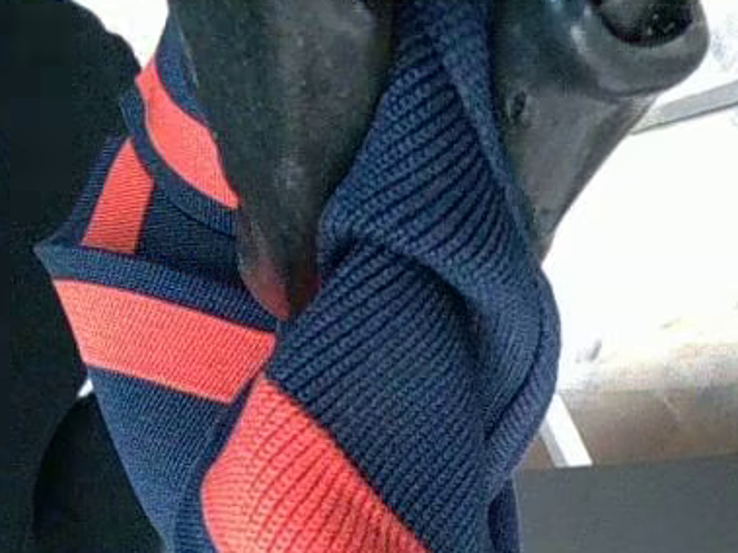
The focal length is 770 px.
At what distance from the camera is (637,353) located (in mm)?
1156

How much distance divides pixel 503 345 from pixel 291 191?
0.02 m

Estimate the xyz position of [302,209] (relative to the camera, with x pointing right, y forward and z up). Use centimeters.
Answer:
(-0.6, 6.5, 0.5)

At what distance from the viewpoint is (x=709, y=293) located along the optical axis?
1109mm

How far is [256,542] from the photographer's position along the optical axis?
2.18 inches

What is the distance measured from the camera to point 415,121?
5.7cm

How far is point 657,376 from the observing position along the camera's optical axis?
1.20 m

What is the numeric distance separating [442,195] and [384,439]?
19mm

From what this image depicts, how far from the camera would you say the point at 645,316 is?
110.9 centimetres

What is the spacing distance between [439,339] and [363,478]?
12mm

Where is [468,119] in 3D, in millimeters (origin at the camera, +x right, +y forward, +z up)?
(7, 58, 11)

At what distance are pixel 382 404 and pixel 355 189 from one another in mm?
16

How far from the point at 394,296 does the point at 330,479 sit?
0.047 feet

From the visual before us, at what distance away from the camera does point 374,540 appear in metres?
0.06

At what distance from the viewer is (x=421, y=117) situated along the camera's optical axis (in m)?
0.06

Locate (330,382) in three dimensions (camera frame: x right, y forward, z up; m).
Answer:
(-0.003, 0.058, -0.008)

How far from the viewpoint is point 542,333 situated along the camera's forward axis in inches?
2.64

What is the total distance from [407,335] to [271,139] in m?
0.02
